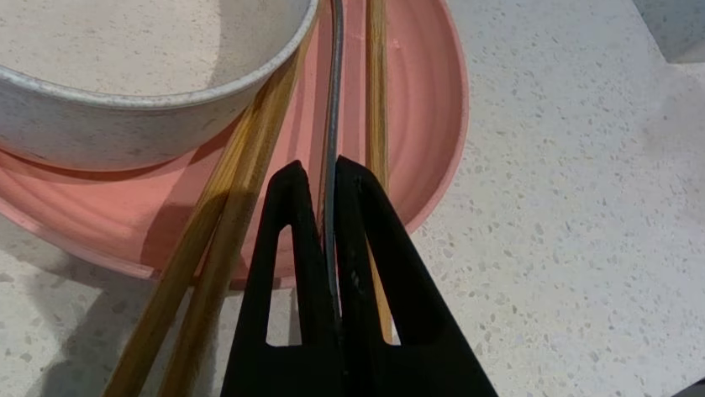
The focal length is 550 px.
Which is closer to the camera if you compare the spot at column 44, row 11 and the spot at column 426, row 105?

the spot at column 44, row 11

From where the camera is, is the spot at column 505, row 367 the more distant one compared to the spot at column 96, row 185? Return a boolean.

true

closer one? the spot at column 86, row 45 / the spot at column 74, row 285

the spot at column 74, row 285

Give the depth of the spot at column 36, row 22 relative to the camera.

roughly 16.2 cm

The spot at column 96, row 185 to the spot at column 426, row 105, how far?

roughly 12.8 cm

